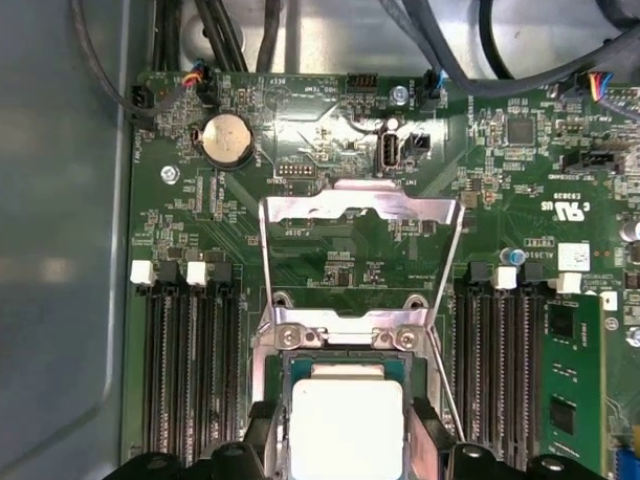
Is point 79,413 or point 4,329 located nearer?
point 4,329

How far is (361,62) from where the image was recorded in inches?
7.48

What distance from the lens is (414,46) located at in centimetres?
19.1

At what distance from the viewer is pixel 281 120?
174 mm

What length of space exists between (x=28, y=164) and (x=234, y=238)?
7.5cm

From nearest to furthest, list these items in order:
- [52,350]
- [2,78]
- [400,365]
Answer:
1. [2,78]
2. [52,350]
3. [400,365]

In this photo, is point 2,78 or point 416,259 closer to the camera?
point 2,78

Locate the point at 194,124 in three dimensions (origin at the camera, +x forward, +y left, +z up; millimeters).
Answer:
(173, 52, 48)

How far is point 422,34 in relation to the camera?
0.441 ft

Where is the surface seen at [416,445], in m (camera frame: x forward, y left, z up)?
(0.131, -0.031, -0.065)

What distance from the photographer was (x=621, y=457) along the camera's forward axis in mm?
165

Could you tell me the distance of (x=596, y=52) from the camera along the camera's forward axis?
0.539 feet

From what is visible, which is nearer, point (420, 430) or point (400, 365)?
point (420, 430)

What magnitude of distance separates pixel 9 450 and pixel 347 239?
12.6 centimetres

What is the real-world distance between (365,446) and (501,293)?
0.257 feet

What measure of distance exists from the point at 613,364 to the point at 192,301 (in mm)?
174

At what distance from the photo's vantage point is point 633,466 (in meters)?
0.160

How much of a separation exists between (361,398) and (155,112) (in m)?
0.132

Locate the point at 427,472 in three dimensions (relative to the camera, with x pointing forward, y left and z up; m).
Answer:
(0.115, -0.030, -0.065)

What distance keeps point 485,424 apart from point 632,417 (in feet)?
0.204

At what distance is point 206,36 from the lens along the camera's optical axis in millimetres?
192

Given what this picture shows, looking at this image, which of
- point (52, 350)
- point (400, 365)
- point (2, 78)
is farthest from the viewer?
point (400, 365)

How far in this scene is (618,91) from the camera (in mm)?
177
